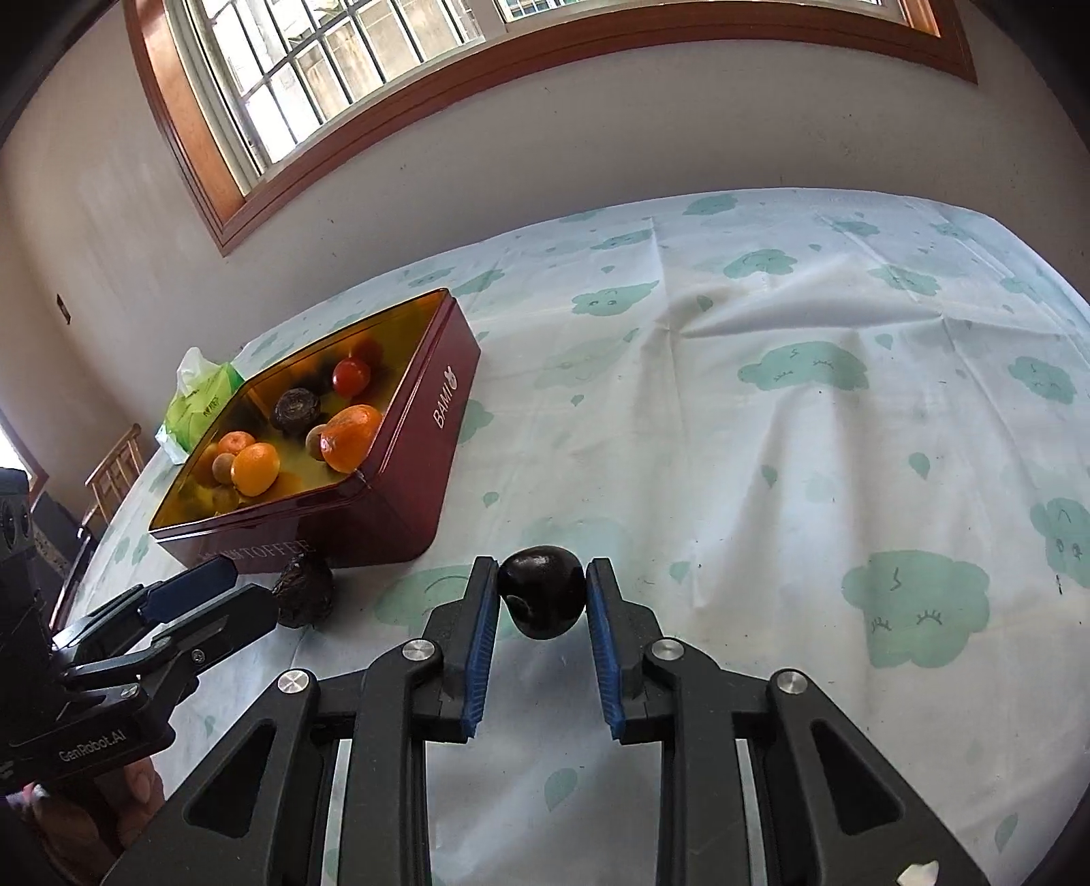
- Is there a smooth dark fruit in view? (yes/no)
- Yes
